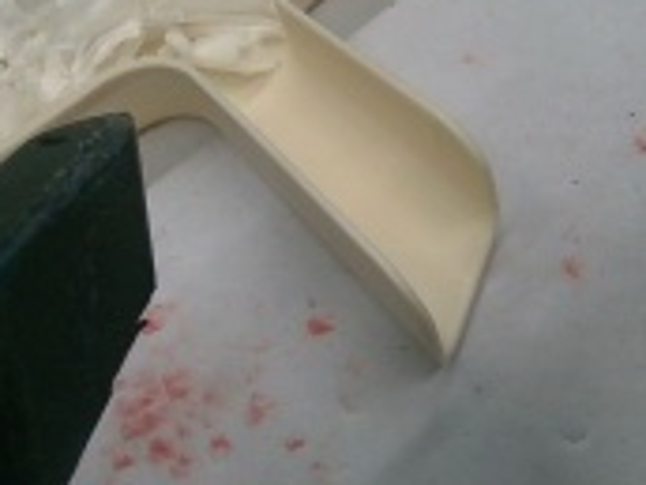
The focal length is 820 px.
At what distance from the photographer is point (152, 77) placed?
0.551ft

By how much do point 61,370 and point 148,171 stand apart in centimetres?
9.2

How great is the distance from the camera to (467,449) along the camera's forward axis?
129 millimetres

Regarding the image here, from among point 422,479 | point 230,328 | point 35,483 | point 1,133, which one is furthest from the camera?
point 1,133

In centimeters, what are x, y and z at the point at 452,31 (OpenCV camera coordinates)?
(2.8, -4.5, 17.3)

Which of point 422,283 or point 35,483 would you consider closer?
point 35,483

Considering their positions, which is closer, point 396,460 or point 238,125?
point 396,460

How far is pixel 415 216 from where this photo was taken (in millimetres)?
153

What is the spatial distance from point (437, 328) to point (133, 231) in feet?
0.17

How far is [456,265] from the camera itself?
0.476 ft

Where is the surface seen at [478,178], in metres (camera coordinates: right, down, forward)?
(0.028, -0.011, 0.142)

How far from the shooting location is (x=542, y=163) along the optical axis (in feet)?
0.50

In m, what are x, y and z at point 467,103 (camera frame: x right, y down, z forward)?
(0.030, -0.028, 0.163)

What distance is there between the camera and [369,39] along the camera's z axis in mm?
178

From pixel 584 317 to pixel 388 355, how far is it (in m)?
0.03

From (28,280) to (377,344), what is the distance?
7.4cm

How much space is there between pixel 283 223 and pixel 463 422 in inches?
2.08

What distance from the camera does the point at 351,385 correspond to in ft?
0.46

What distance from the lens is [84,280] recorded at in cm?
9.3

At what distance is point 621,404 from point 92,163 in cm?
8.7

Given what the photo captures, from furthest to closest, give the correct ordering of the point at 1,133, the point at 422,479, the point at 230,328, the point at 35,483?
the point at 1,133
the point at 230,328
the point at 422,479
the point at 35,483

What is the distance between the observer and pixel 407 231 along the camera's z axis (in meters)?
0.15

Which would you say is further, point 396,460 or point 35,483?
point 396,460
